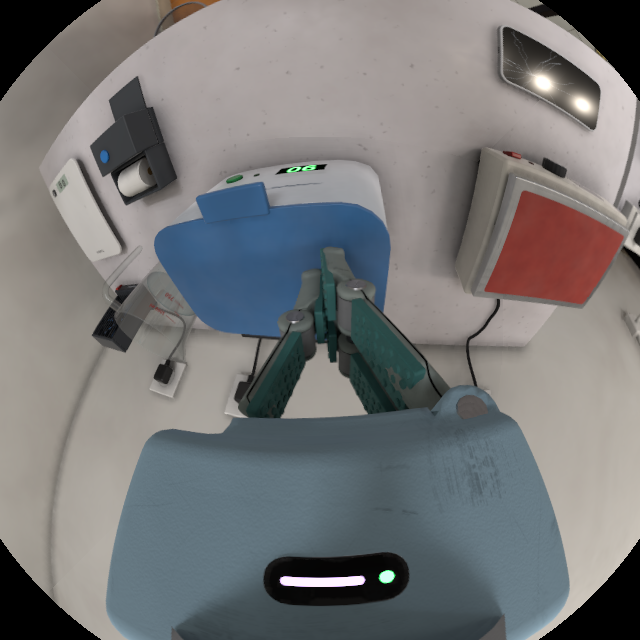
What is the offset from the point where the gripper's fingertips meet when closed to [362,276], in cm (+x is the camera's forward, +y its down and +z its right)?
(3.0, -1.6, 2.7)

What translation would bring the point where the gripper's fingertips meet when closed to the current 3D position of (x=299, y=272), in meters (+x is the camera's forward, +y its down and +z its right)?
(0.037, -0.020, -0.017)

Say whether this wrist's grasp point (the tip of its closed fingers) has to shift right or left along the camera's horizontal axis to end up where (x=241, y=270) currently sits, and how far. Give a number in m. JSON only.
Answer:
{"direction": "left", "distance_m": 0.064}

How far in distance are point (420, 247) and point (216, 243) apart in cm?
23.2

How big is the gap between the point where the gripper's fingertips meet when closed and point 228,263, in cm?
8.8

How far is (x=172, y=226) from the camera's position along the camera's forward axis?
0.472 ft

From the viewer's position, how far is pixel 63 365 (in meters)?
0.365

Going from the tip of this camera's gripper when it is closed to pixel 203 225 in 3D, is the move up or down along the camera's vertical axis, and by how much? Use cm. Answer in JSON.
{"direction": "up", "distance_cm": 5.2}

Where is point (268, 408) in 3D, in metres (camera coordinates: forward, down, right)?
(0.067, 0.027, -0.016)

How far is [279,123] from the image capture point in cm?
17.1

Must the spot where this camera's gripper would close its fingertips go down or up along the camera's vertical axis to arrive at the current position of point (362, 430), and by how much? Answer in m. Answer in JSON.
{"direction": "down", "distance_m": 0.036}

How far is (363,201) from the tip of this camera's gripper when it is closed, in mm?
64

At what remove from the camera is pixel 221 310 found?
0.220 metres

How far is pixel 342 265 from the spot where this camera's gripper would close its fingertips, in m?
0.027

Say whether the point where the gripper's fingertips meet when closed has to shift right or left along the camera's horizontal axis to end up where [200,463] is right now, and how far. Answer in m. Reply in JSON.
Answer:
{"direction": "left", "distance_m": 0.023}

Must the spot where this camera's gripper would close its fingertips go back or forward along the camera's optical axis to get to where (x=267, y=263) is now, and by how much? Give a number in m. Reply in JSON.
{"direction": "forward", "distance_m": 0.034}

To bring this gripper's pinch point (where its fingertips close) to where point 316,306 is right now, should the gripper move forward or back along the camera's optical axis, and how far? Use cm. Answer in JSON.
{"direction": "back", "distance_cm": 2.7}

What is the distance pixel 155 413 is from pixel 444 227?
610 millimetres

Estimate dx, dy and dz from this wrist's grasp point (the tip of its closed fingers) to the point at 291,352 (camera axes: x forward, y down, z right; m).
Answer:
(-0.049, 0.026, -0.012)

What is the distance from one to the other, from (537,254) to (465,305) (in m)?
0.176
